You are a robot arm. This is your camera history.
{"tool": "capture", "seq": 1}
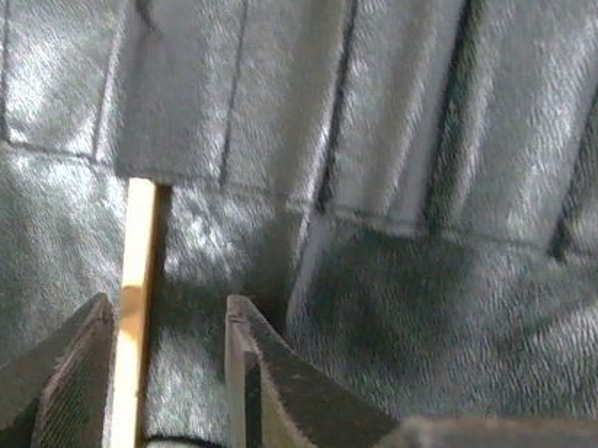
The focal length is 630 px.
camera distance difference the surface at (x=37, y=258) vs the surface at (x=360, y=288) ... 21 millimetres
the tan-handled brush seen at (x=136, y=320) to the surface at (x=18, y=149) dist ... 56 millimetres
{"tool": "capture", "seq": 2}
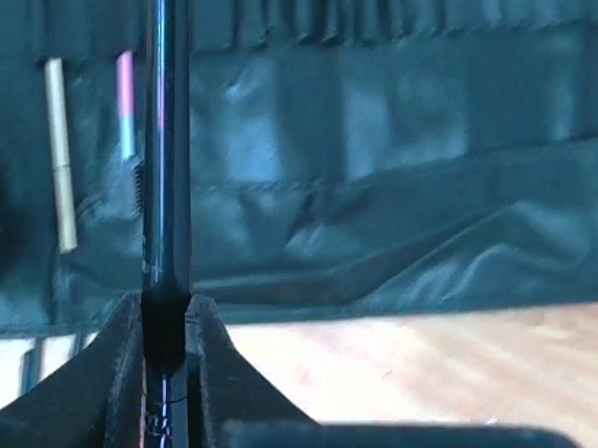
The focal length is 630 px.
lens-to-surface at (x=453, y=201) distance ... 311 millimetres
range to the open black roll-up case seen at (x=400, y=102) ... 315 millimetres
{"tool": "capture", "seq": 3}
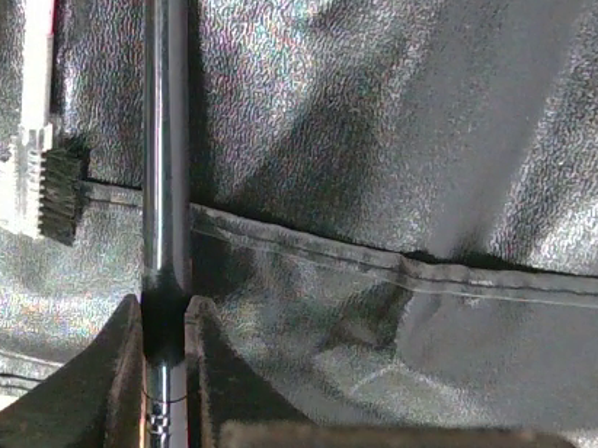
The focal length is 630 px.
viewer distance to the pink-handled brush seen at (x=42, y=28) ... 120 millimetres
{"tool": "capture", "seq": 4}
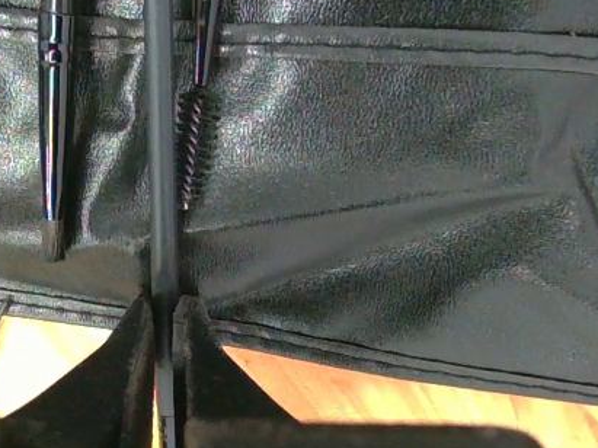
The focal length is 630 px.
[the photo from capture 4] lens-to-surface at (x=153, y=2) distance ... 115 millimetres
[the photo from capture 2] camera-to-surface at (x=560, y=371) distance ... 330 millimetres
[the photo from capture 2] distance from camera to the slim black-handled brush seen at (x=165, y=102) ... 126 millimetres
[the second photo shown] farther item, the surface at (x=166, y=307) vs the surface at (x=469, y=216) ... the surface at (x=469, y=216)
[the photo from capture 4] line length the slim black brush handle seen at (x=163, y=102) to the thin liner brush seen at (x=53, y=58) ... 24 millimetres
